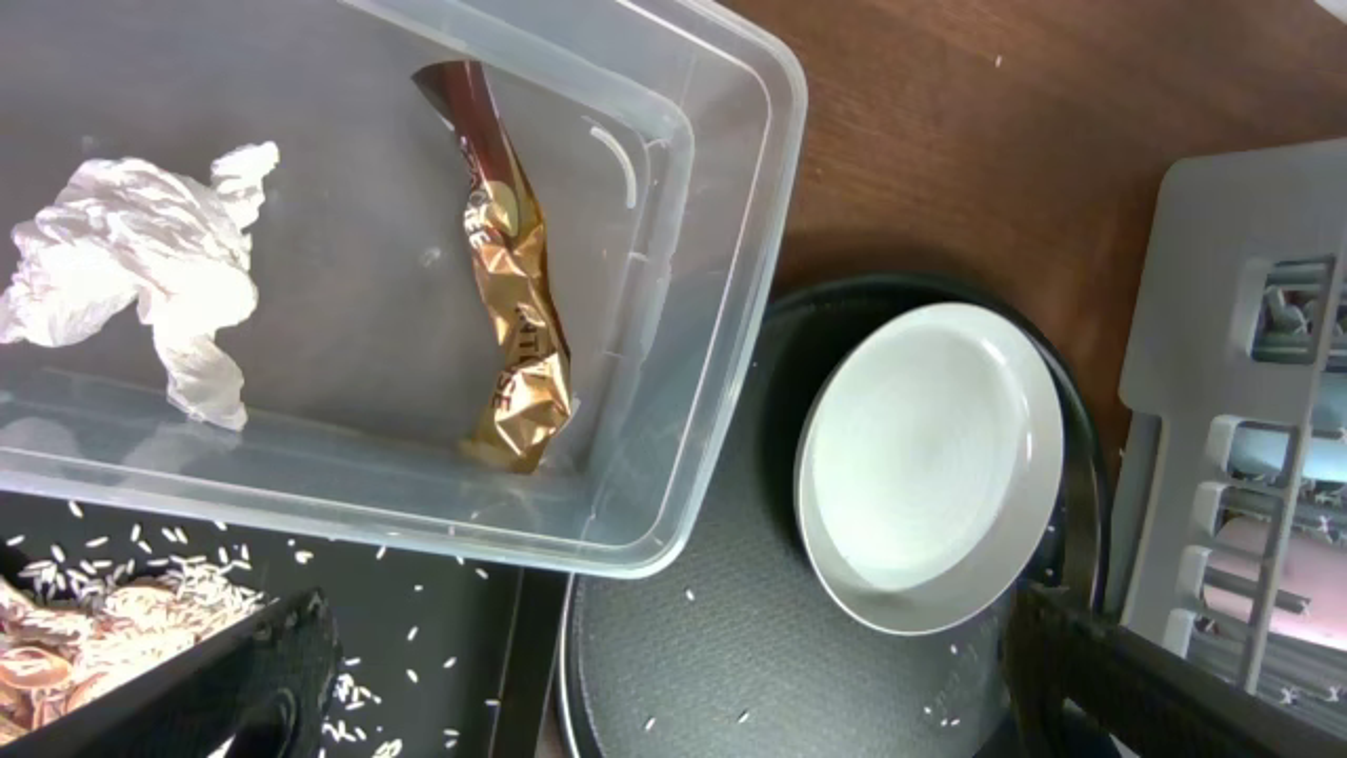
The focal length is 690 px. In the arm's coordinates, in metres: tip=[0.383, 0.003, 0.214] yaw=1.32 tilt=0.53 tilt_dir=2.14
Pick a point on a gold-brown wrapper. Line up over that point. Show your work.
Gold-brown wrapper: at (527, 413)
Spot straight below the gripper: (492, 426)
Offset right in the image ≈ 0.013 m
Offset up in the image ≈ 0.005 m
Image right, in the arm's axes = (cos(yaw), sin(yaw)) = (cos(1.32), sin(1.32)) = (0.248, 0.969)
Image up, in the arm's axes = (-sin(yaw), cos(yaw)) = (-0.969, 0.248)
Move = offset right × image right + offset up × image up = 0.013 × (0.248, 0.969) + 0.005 × (-0.969, 0.248) = (-0.002, 0.014) m
Target = tip + move = (0.383, 0.003) + (-0.002, 0.014) = (0.381, 0.017) m
Length of the move = √((-0.002)² + 0.014²) = 0.014 m
Already lined up (within 0.02 m)? 0.014 < 0.02, so yes
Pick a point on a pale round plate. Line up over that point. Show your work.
Pale round plate: at (929, 464)
Spot straight below the gripper: (492, 426)
Offset right in the image ≈ 0.251 m
Offset up in the image ≈ -0.037 m
Image right, in the arm's axes = (cos(yaw), sin(yaw)) = (cos(1.32), sin(1.32)) = (0.248, 0.969)
Image up, in the arm's axes = (-sin(yaw), cos(yaw)) = (-0.969, 0.248)
Move = offset right × image right + offset up × image up = 0.251 × (0.248, 0.969) + (-0.037) × (-0.969, 0.248) = (0.098, 0.234) m
Target = tip + move = (0.383, 0.003) + (0.098, 0.234) = (0.481, 0.237) m
Length of the move = √(0.098² + 0.234²) = 0.254 m
Already lined up (within 0.02 m)? 0.254 ≥ 0.02, so no
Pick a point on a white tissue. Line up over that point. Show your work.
White tissue: at (137, 238)
Spot straight below the gripper: (492, 426)
Offset right in the image ≈ -0.110 m
Offset up in the image ≈ 0.067 m
Image right, in the arm's axes = (cos(yaw), sin(yaw)) = (cos(1.32), sin(1.32)) = (0.248, 0.969)
Image up, in the arm's axes = (-sin(yaw), cos(yaw)) = (-0.969, 0.248)
Move = offset right × image right + offset up × image up = -0.110 × (0.248, 0.969) + 0.067 × (-0.969, 0.248) = (-0.092, -0.090) m
Target = tip + move = (0.383, 0.003) + (-0.092, -0.090) = (0.291, -0.087) m
Length of the move = √((-0.092)² + (-0.090)²) = 0.129 m
Already lined up (within 0.02 m)? 0.129 ≥ 0.02, so no
